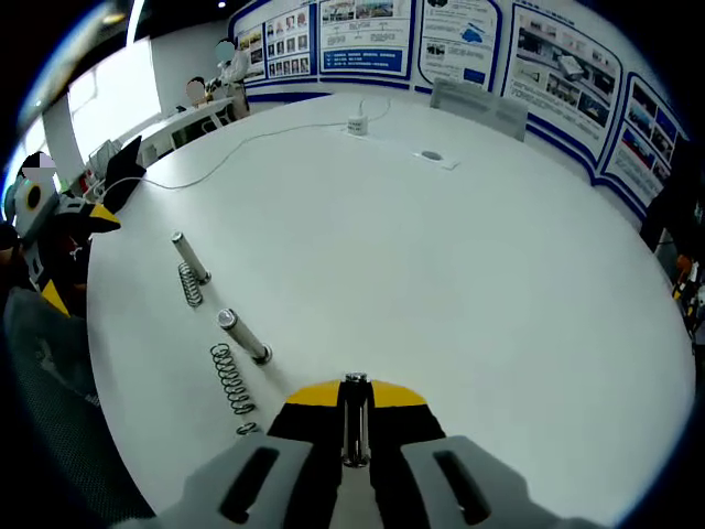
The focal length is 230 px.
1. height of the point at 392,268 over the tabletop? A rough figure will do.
0 centimeters
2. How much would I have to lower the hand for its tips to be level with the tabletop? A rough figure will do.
2 centimeters
